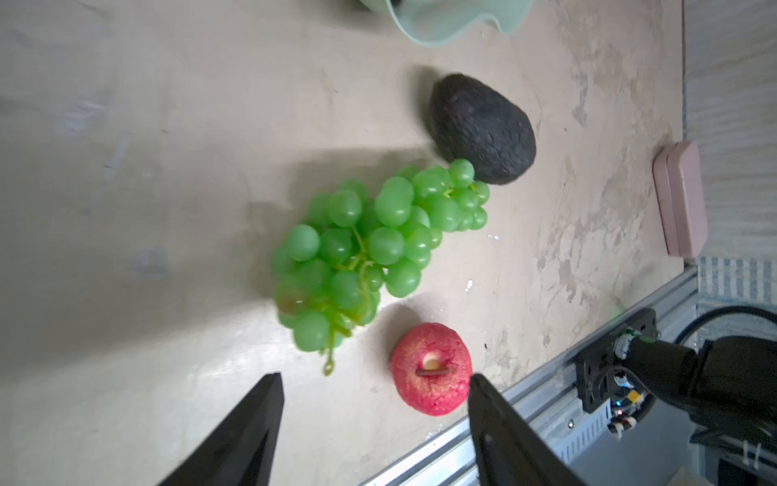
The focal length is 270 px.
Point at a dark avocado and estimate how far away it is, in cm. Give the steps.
Location: (481, 130)
Endpoints: (431, 96), (530, 166)
Apparent size = sqrt((530 - 431)^2 + (166 - 96)^2) = 121 px
Actual size ≈ 8.5 cm
Depth = focal length * actual size / apparent size = 270 * 8.5 / 121 = 19.0 cm
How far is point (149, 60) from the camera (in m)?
0.14
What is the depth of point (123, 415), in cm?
13.5
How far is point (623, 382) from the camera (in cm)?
34.5
